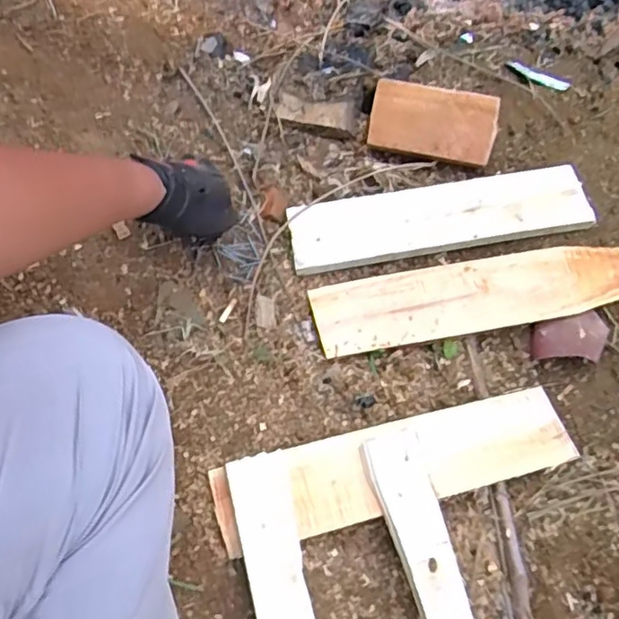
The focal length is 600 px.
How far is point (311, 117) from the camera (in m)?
0.853
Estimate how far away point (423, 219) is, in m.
0.758
